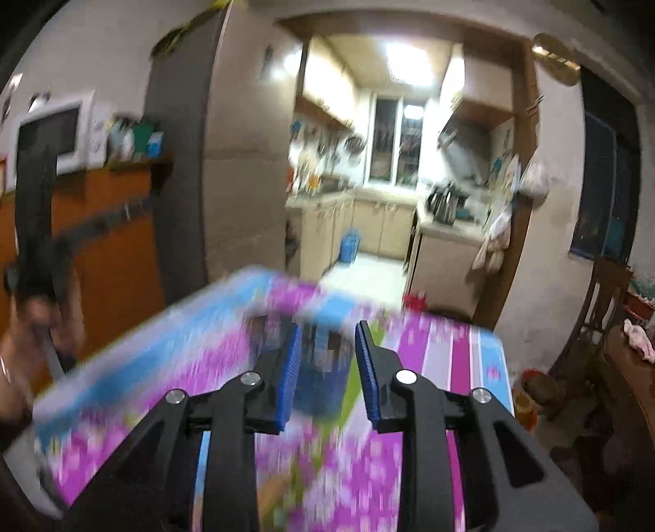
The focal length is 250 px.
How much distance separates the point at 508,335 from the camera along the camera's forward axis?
1.240m

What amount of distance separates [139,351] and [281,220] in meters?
1.034

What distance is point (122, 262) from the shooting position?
73.3 centimetres

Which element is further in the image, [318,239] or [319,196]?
[319,196]

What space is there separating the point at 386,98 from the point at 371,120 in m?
0.423

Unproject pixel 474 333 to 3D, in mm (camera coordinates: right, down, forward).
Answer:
(372, 161, 552)

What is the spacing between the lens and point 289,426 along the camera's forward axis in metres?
0.315

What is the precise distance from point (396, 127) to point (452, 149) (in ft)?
3.844

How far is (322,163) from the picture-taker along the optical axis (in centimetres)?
313.8

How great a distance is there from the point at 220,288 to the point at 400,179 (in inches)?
126.72

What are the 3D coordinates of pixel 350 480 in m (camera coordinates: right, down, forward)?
(0.027, 0.270, 0.238)

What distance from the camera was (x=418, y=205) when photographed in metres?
2.503

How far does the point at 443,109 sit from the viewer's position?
1.935 meters

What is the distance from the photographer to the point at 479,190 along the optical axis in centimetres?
192.7

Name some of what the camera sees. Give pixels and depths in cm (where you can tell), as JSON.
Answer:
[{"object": "blurred metal utensil holder", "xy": [324, 368], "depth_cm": 27.7}, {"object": "tablecloth", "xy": [458, 360], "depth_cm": 46.3}, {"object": "microwave", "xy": [53, 138]}, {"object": "orange cabinet", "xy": [98, 245]}]

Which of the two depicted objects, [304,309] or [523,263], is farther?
[523,263]

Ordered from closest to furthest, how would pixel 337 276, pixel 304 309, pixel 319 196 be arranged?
pixel 304 309 → pixel 319 196 → pixel 337 276

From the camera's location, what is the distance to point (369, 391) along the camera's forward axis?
0.078 metres
